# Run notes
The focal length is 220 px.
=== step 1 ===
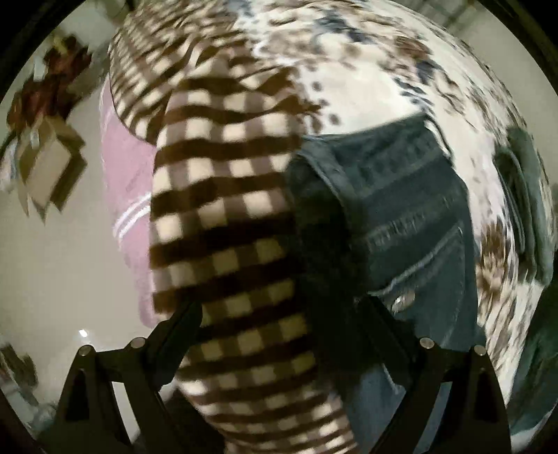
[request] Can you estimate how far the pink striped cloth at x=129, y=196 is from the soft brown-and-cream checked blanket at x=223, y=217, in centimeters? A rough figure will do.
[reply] 9 centimeters
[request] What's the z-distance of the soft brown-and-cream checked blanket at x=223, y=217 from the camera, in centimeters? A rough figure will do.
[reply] 12 centimeters
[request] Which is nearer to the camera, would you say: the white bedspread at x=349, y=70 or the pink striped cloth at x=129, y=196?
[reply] the pink striped cloth
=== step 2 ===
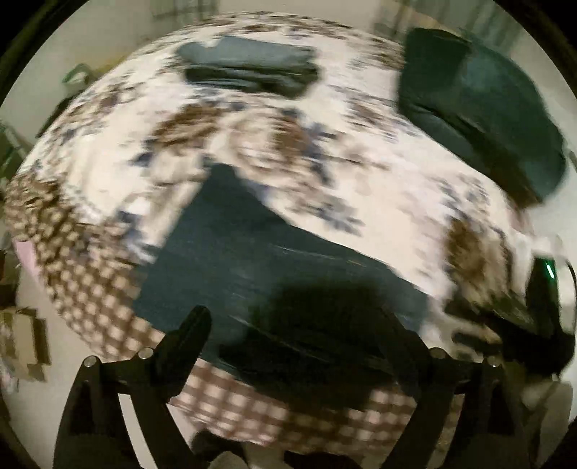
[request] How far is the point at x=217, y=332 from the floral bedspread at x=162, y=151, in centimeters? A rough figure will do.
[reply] 30 centimeters
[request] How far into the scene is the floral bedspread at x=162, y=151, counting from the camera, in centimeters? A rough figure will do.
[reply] 30 centimeters
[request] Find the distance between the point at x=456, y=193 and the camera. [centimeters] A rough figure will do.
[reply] 34 centimeters
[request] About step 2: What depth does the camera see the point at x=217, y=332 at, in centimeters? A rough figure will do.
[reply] 21 centimeters
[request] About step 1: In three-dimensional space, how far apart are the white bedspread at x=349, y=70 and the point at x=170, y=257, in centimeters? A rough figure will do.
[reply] 24 centimeters
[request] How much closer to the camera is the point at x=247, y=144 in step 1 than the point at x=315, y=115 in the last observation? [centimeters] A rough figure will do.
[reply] 23 centimeters
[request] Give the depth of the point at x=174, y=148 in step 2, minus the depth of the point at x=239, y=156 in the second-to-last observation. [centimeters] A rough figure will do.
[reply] 17 centimeters
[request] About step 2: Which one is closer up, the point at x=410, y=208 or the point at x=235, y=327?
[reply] the point at x=235, y=327
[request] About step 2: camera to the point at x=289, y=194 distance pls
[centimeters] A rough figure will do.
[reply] 29 centimeters
